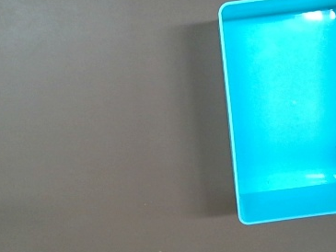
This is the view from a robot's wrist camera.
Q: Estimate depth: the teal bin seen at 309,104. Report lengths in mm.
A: Relative to the camera, the teal bin seen at 309,104 sits at a depth of 599 mm.
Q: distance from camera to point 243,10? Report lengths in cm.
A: Point 243,10 appears at a camera distance of 52.6 cm.
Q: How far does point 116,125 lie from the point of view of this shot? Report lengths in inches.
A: Measured from the camera, point 116,125 is 24.4 in away.
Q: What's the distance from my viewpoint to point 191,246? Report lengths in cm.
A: Point 191,246 sits 65.1 cm from the camera.
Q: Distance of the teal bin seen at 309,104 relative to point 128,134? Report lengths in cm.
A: The actual distance between point 128,134 and the teal bin seen at 309,104 is close to 31.4 cm.
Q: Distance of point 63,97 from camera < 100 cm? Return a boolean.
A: True
